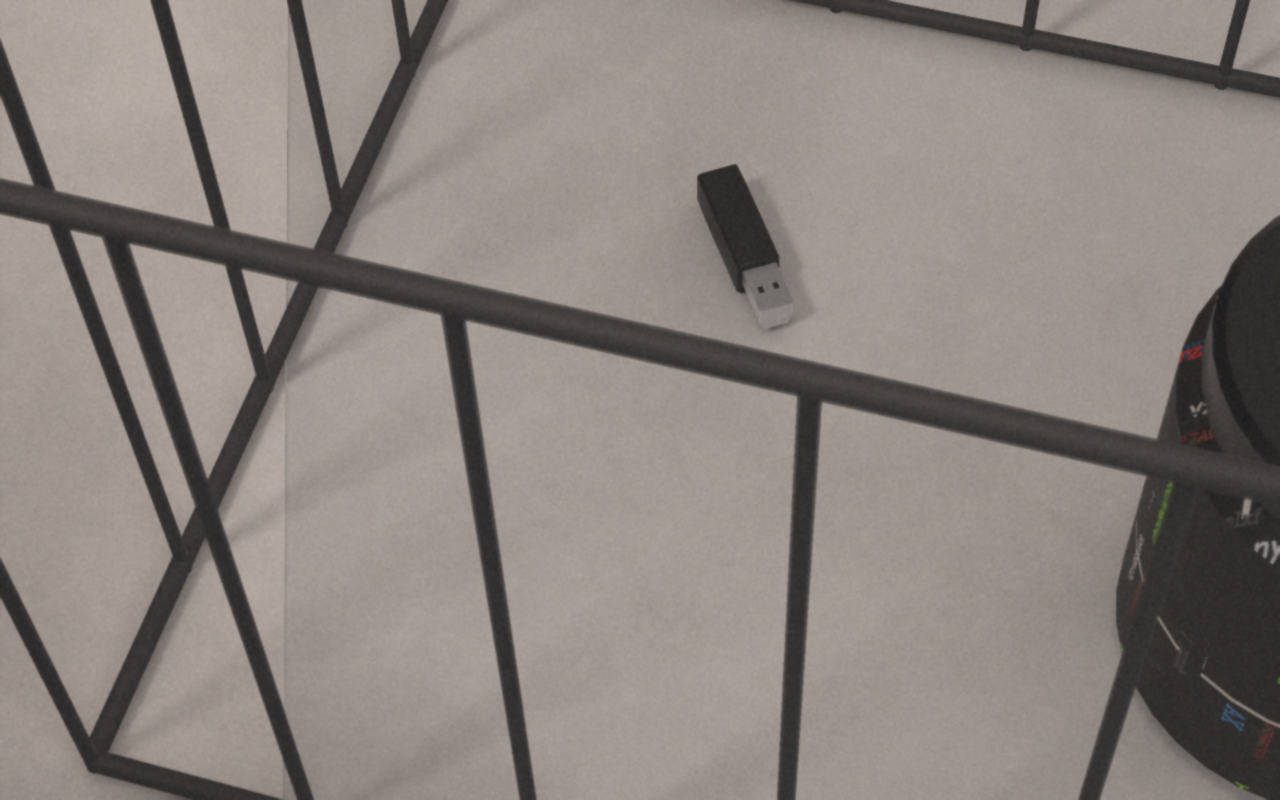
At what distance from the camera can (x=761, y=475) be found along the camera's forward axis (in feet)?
1.72

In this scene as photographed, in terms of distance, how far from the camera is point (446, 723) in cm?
49.3

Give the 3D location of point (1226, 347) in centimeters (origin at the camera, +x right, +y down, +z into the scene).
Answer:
(10.0, -0.9, 41.3)

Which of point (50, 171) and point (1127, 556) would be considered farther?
point (50, 171)

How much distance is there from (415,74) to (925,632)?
7.54 inches

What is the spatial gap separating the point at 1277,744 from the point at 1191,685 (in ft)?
0.06

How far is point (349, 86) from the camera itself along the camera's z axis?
588 mm

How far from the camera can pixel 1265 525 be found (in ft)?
1.35

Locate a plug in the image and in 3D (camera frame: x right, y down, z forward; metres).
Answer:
(744,243), at (0.023, -0.035, 0.544)

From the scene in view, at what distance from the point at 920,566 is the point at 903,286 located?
2.88 inches

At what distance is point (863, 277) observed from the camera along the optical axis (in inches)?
21.75

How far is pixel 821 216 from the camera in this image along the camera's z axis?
0.56 m

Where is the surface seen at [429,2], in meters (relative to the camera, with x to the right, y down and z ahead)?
(-0.052, -0.098, 0.595)

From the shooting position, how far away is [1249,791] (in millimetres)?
473

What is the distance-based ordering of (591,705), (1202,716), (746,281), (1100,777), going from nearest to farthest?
1. (1100,777)
2. (1202,716)
3. (591,705)
4. (746,281)

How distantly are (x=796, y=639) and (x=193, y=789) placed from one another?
0.17 meters

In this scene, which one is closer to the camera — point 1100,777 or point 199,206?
point 1100,777

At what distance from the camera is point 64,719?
46.8 cm
